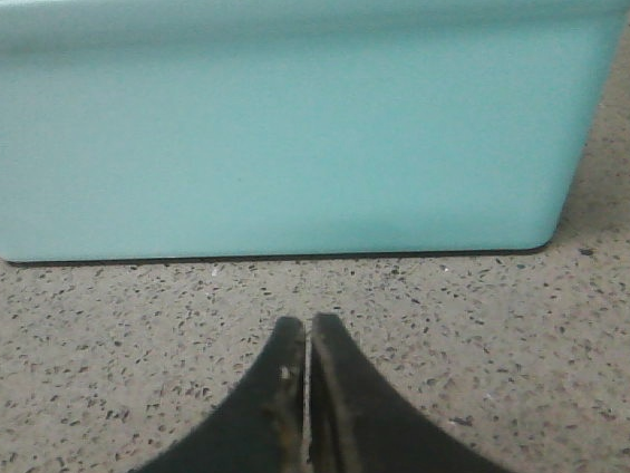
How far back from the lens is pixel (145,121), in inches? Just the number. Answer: 7.1
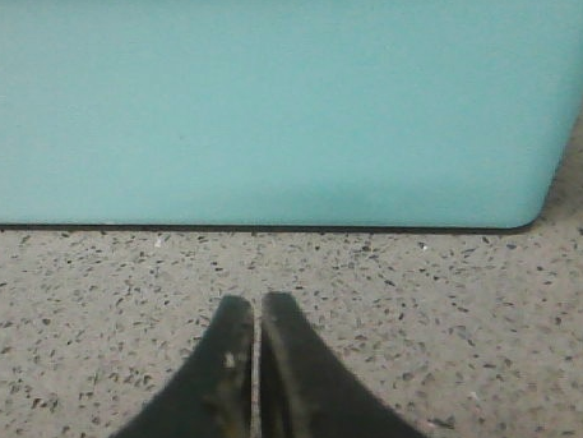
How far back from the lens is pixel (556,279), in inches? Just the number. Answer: 8.1
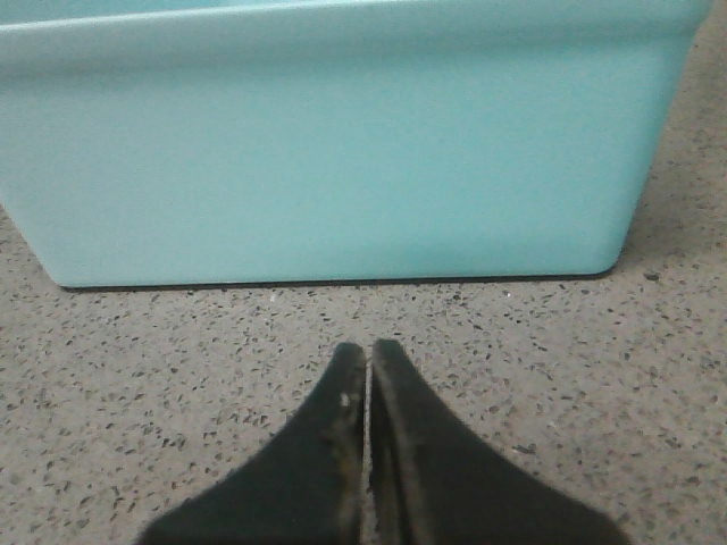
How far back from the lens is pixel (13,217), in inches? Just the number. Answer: 8.1
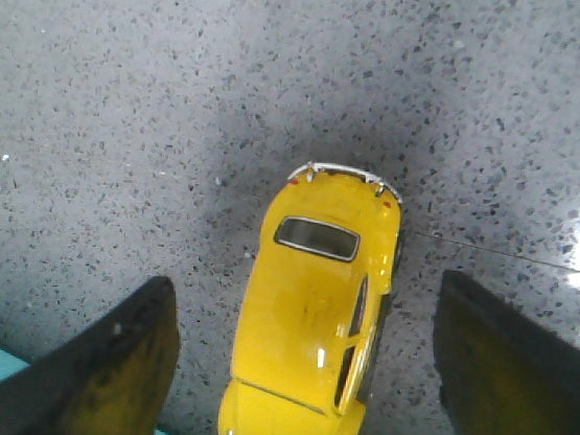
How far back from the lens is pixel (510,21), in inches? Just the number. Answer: 6.8
